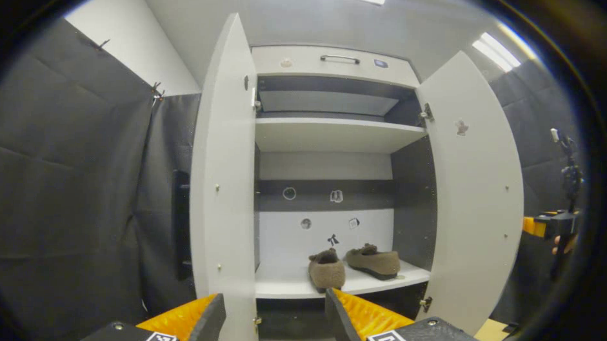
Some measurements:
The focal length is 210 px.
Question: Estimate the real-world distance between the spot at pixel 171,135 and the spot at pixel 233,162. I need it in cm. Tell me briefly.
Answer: They're about 102.9 cm apart.

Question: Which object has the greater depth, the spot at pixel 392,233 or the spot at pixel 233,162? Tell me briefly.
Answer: The spot at pixel 392,233 lies farther out.

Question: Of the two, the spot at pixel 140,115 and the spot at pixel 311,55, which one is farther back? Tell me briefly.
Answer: The spot at pixel 140,115 is further.

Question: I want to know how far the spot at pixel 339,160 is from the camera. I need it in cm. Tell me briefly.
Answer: Approximately 72.4 cm.

